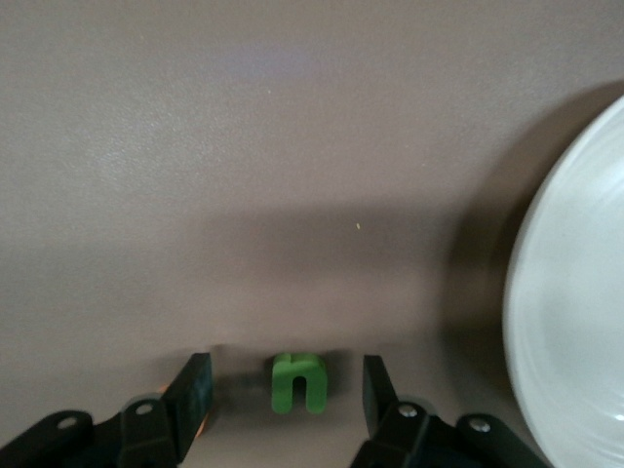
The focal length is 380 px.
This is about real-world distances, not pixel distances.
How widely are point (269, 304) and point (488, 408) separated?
0.112 meters

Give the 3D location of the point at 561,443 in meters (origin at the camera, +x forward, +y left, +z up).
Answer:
(0.158, -0.104, -0.088)

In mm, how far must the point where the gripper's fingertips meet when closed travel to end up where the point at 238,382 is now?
23

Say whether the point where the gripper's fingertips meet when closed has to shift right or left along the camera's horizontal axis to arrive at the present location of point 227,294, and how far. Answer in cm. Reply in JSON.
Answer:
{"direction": "left", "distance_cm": 2.6}

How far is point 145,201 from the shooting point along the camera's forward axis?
153 mm

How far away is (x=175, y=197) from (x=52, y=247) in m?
0.055

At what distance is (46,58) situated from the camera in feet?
0.473

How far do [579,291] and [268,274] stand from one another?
136 mm

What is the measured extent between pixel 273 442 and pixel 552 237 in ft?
0.495

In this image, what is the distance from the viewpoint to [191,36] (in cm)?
14.7

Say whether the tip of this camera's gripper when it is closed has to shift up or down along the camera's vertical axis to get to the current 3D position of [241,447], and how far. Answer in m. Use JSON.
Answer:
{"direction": "down", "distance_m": 0.035}

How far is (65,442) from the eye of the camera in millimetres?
98

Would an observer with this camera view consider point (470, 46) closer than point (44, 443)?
No

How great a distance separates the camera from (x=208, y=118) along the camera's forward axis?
151mm

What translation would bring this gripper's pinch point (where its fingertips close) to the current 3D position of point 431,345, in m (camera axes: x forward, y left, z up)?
(0.004, -0.063, 0.011)

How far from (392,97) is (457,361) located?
0.390 ft

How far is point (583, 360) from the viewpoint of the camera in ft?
0.551

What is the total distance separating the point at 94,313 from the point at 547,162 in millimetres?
203

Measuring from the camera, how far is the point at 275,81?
0.151 metres

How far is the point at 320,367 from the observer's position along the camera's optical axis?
0.158 meters

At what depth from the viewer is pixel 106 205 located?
15.2cm

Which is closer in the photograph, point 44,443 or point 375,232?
point 44,443

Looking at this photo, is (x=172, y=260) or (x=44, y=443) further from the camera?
(x=172, y=260)

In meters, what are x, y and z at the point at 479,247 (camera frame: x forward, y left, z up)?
(0.163, -0.071, -0.005)

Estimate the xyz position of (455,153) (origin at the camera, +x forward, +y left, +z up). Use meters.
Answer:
(0.158, -0.059, 0.034)
